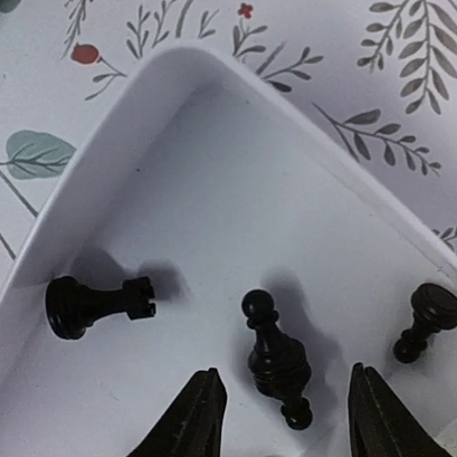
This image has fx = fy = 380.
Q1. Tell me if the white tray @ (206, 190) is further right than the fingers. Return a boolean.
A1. false

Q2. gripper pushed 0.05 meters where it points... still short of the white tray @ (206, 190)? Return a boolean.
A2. false

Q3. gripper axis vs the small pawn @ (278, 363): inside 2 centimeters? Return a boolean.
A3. true

